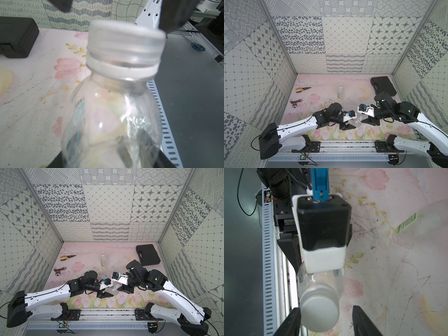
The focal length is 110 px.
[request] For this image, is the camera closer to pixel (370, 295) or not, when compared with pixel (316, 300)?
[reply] no
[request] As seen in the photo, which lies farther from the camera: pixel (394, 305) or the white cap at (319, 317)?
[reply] pixel (394, 305)
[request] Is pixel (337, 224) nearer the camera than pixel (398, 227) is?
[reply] yes
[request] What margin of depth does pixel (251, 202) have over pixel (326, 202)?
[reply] 339 mm
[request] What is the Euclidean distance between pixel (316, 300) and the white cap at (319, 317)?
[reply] 17 mm
